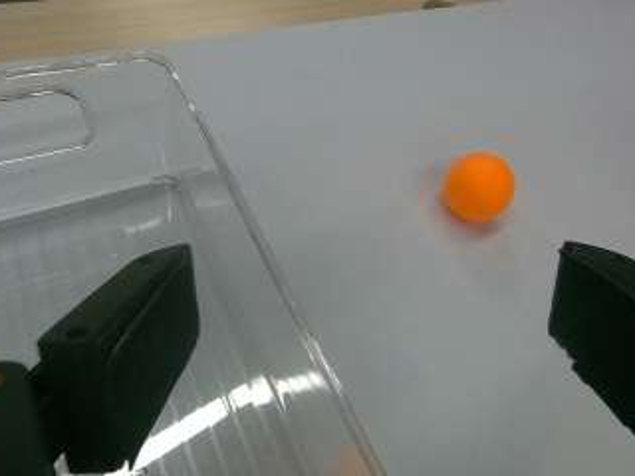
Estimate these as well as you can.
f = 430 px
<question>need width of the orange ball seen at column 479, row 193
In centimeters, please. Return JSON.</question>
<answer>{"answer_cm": 3.8}</answer>
